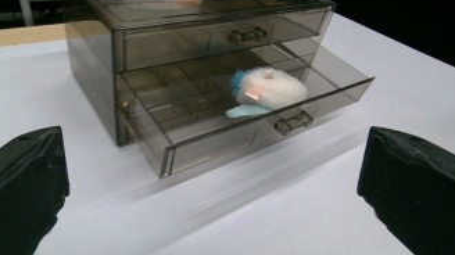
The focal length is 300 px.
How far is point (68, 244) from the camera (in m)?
0.187
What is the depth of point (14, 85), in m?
0.302
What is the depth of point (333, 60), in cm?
30.6
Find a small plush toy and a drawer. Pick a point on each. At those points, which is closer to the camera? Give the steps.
Small plush toy: at (267, 89), depth ~ 22.5 cm
Drawer: at (176, 100), depth ~ 25.8 cm
Depths: 22.5 < 25.8
Closer: small plush toy
